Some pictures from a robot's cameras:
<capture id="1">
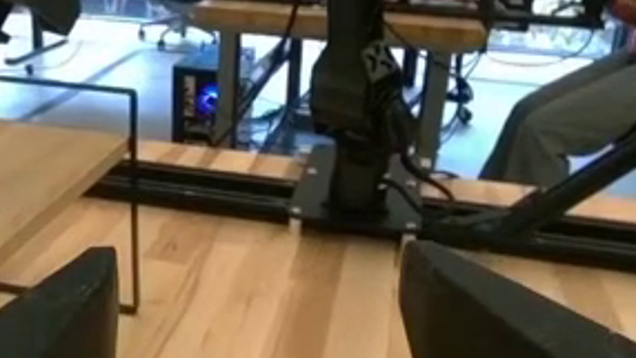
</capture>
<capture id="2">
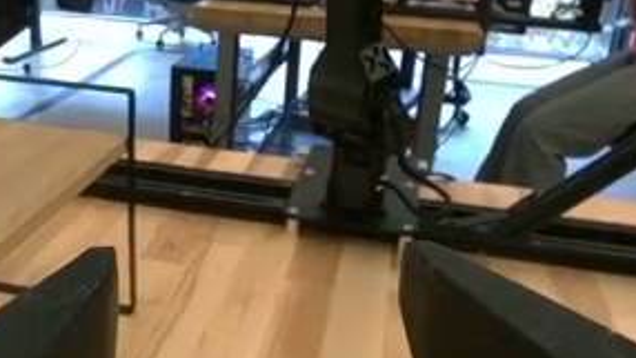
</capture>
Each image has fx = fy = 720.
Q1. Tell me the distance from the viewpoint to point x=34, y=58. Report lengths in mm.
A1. 3938

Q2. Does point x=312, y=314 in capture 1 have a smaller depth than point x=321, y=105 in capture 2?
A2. yes

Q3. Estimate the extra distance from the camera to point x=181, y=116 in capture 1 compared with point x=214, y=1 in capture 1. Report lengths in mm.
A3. 595

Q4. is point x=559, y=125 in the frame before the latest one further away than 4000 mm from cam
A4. no

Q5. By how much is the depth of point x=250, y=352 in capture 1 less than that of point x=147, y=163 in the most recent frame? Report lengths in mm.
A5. 281

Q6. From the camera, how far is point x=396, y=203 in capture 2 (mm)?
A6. 752

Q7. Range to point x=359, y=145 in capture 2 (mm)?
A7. 705

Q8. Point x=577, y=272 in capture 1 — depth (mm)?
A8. 697

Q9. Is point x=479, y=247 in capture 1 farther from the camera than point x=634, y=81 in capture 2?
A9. no

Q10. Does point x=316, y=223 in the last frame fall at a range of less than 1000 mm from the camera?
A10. yes

